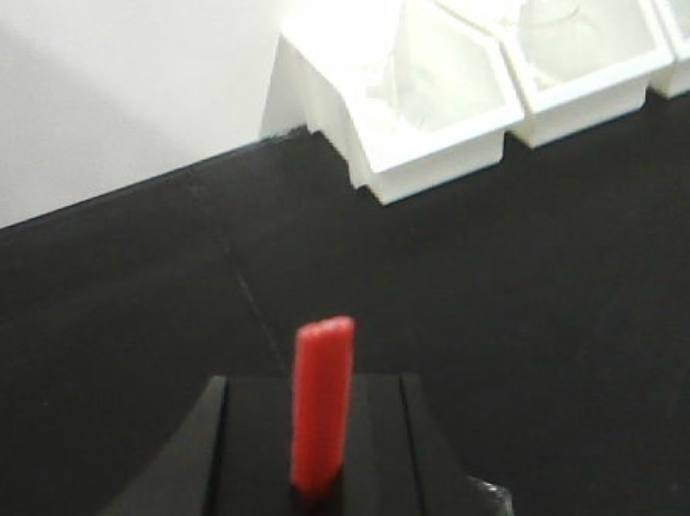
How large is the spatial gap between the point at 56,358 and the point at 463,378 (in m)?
0.33

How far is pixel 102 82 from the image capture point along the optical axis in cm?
76.2

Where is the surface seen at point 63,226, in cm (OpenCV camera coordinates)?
(-29.4, -3.3, 78.4)

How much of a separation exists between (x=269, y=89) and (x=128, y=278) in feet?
0.91

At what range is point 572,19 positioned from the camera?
751 mm

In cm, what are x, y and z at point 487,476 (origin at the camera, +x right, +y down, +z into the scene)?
(8.7, 13.4, 47.5)

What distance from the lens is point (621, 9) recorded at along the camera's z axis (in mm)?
748

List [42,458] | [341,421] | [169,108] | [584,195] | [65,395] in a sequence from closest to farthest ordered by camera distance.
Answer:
[341,421] < [42,458] < [65,395] < [584,195] < [169,108]

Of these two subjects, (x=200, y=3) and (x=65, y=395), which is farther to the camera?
(x=200, y=3)

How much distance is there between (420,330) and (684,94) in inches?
16.21

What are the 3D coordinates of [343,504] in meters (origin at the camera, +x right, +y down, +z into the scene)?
(0.000, 0.028, 0.088)

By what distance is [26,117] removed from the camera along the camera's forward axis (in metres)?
0.75

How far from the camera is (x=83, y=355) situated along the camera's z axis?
0.62 m

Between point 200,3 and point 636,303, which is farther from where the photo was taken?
point 200,3

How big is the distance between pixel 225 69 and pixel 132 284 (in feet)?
0.86

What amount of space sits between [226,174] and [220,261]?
152mm

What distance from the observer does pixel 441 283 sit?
0.62 m

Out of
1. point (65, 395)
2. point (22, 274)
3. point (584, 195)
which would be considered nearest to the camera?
point (65, 395)

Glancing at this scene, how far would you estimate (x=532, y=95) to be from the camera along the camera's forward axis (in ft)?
2.28

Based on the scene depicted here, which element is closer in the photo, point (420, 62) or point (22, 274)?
point (22, 274)

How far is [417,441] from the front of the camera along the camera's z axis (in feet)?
0.32

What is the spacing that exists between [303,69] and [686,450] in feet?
1.68

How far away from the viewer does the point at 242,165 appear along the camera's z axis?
824mm
